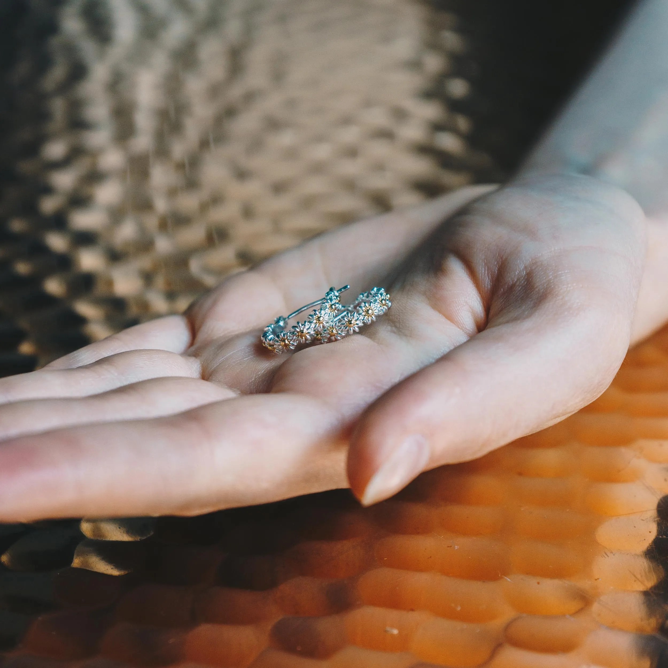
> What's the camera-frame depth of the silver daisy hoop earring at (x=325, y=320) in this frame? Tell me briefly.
It's about 148 mm away.
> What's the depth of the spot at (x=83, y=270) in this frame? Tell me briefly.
It's about 178 mm away.
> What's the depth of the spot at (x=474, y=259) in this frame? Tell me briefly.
It's about 136 mm away.
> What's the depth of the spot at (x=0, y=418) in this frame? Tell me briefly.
It's about 103 mm away.
